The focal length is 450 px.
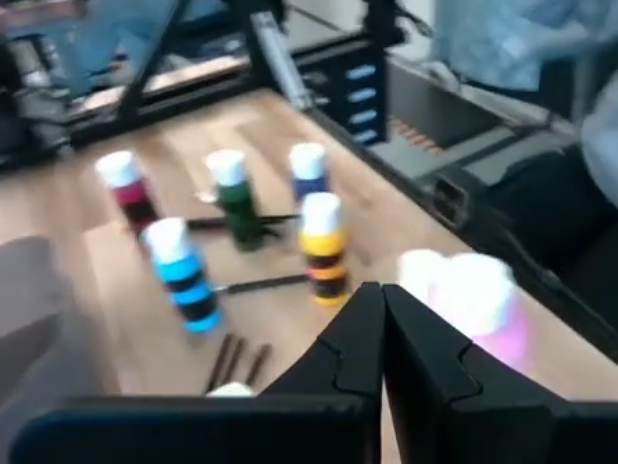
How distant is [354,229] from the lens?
453mm

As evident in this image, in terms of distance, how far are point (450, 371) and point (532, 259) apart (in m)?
0.350

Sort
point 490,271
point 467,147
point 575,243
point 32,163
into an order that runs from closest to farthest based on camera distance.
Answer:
point 490,271 → point 32,163 → point 575,243 → point 467,147

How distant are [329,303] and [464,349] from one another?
0.313 meters

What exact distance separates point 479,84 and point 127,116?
2.054 metres

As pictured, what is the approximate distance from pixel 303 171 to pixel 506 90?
6.965 ft

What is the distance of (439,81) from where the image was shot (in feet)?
8.140

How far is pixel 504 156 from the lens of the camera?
1899 mm

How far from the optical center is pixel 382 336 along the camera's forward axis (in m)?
0.078

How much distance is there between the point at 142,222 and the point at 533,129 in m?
2.039

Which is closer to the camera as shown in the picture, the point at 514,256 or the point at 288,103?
the point at 514,256

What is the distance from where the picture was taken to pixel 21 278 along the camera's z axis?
389 millimetres

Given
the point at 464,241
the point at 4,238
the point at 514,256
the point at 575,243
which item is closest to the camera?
the point at 514,256

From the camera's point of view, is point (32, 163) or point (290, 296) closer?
point (290, 296)

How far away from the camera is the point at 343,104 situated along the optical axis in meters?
0.804

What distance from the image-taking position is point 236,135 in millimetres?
630

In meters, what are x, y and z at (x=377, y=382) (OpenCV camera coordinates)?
(0.010, 0.021, 0.062)

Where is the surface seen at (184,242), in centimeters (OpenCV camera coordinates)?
(-9.0, 0.8, 33.4)

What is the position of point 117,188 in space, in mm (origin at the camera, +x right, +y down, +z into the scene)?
(-174, -40, 423)

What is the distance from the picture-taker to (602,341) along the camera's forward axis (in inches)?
12.66

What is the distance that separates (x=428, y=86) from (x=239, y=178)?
233.1cm

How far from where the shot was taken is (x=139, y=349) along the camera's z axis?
14.91 inches

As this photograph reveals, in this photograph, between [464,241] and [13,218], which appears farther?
[13,218]
